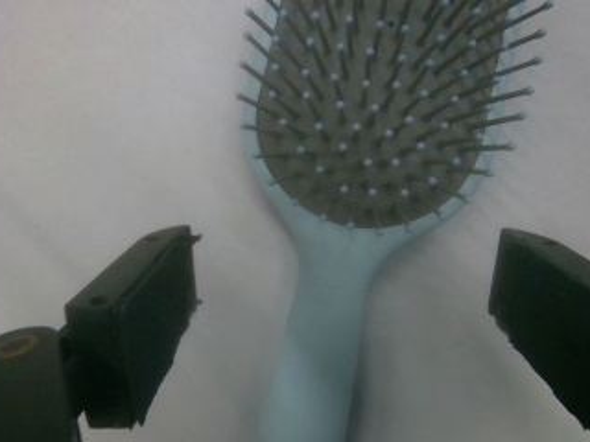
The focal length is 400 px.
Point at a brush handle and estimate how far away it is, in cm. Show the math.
Position in the image: (310, 395)
Endpoints: (284, 342), (356, 355)
Size in pixels = sqrt((356 - 284)^2 + (355 - 342)^2) = 73 px
Physical size ≈ 2.1 cm
Depth = focal length * physical size / size in pixels = 400 * 2.1 / 73 = 11.5 cm
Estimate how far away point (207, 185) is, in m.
0.14
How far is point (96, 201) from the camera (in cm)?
13.9
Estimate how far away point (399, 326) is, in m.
0.13
